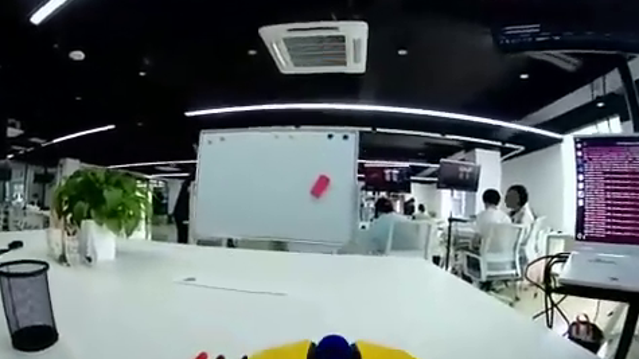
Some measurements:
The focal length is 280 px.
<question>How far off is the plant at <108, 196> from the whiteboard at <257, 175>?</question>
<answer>88.5cm</answer>
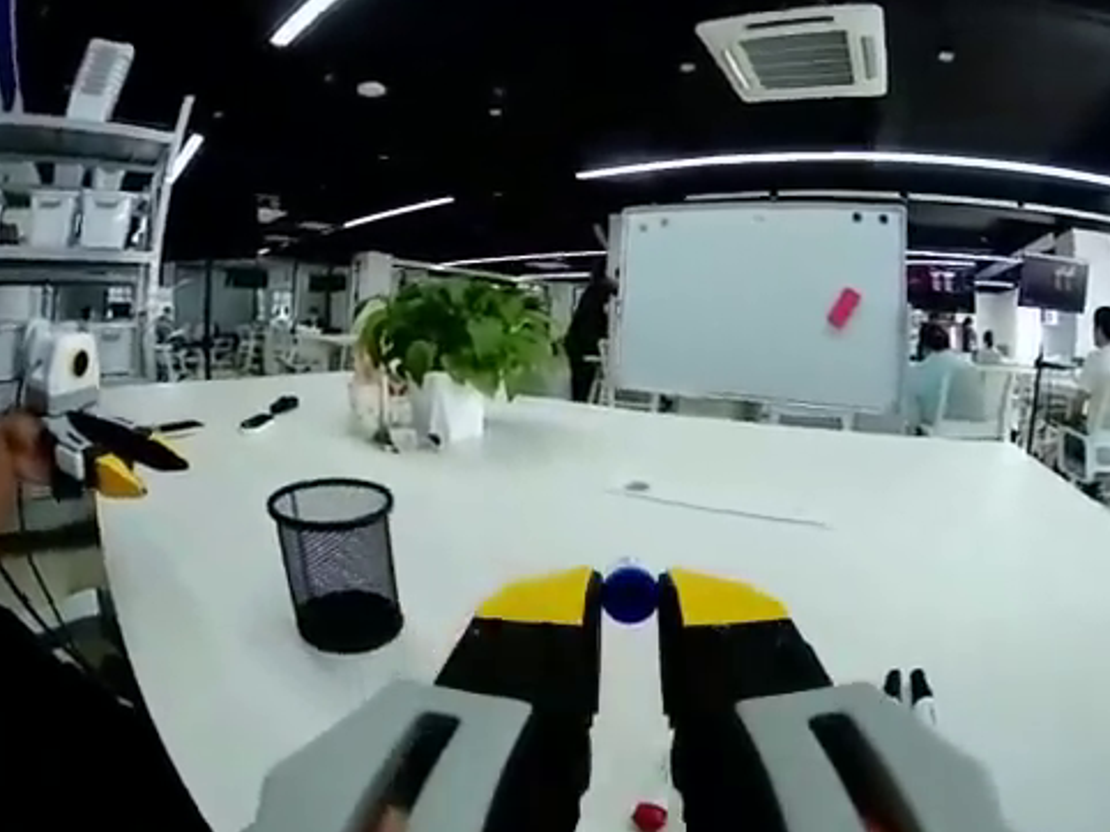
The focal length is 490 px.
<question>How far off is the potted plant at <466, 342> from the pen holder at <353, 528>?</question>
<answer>55.7cm</answer>
